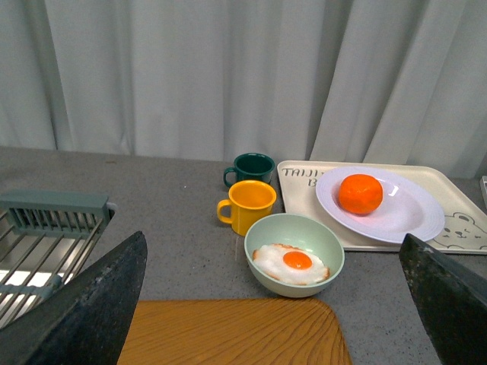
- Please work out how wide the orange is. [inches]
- 3.0 in
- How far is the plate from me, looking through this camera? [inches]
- 22.7 in
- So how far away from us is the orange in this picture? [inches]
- 20.9 in
